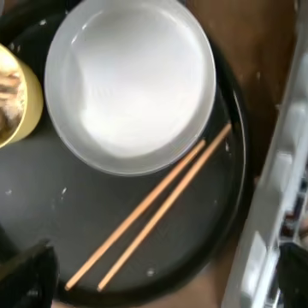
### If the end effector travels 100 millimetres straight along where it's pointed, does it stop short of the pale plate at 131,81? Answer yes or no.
yes

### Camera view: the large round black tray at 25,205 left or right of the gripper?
left

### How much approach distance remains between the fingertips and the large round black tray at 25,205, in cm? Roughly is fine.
around 21 centimetres

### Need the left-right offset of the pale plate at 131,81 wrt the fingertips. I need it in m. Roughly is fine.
0.04 metres to the left

